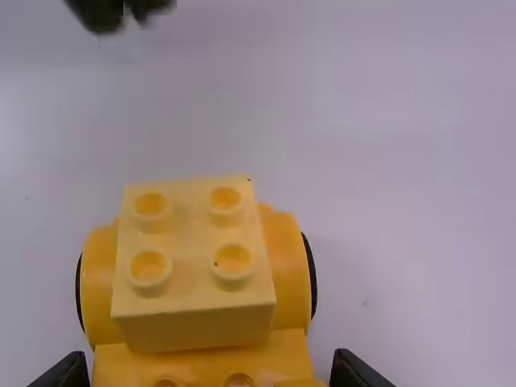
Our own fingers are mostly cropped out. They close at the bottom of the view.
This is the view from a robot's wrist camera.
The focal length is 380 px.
Input: How does the arm need to move the fingertips, in the gripper frame, to reach the pale yellow two-by-two block?
Output: It needs 0.004 metres to the left, 0.034 metres up and 0.003 metres forward.
